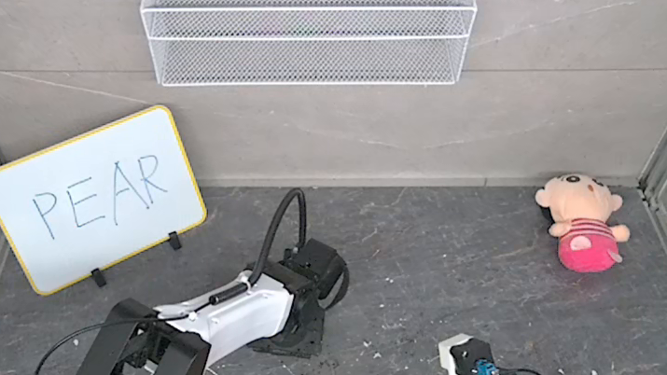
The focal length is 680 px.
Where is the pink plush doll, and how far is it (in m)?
(581, 208), 1.113 m
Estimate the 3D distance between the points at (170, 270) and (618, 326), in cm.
71.4
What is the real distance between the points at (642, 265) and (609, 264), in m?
0.099
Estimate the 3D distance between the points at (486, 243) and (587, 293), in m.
0.177
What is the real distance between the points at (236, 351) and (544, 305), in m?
0.598
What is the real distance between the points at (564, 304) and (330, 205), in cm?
42.1
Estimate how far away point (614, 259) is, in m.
1.065
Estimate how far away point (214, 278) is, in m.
1.105
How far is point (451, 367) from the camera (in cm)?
65.7
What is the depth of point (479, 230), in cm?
117.2
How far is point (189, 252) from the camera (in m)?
1.144
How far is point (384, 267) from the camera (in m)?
1.119
